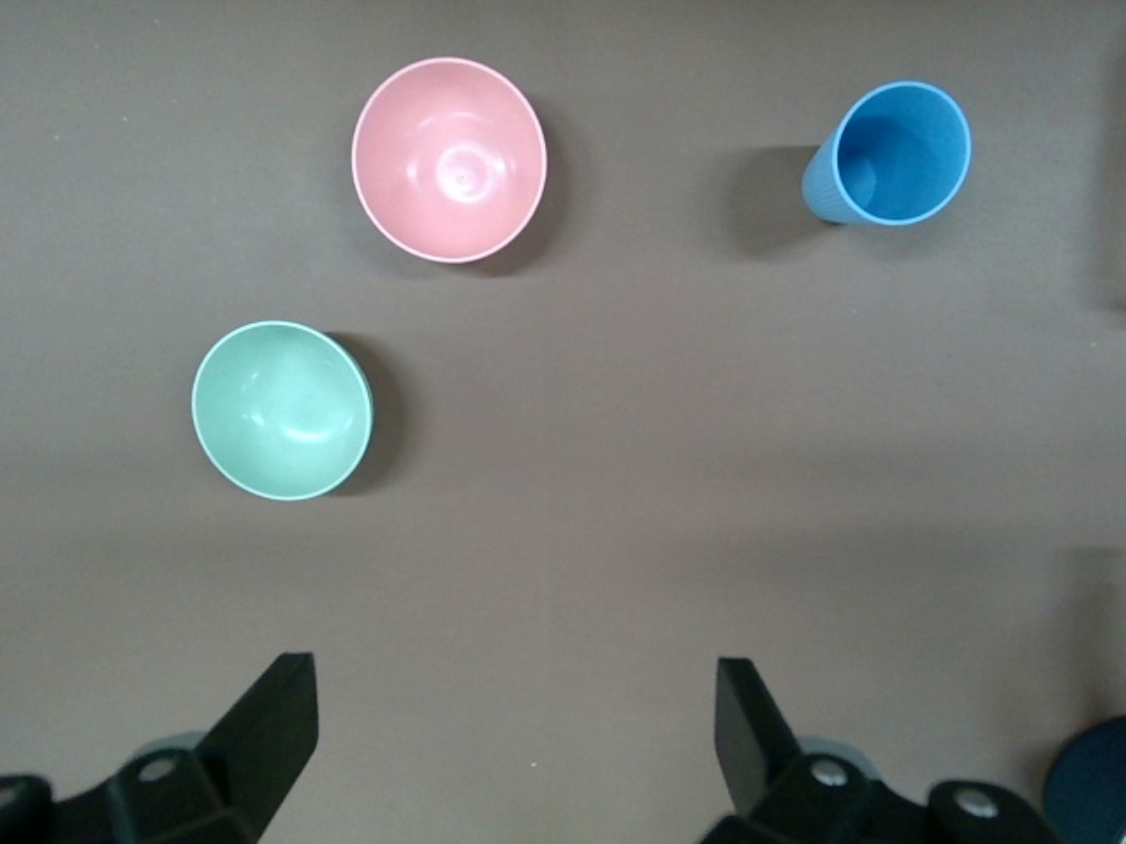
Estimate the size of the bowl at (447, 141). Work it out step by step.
True size ≈ 13.6 cm
Edge pixels: (377, 88), (519, 230)
Apparent size = √((519 − 377)² + (230 − 88)²) = 201 px
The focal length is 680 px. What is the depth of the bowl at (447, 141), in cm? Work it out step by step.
Distance from the camera = focal length × true size / apparent size = 680 × 13.6 / 201 = 46.0 cm
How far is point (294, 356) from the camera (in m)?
0.54
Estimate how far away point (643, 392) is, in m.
0.55
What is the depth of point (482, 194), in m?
0.51
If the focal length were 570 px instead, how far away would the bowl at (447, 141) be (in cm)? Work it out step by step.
Distance from the camera = focal length × true size / apparent size = 570 × 13.6 / 201 = 38.6 cm
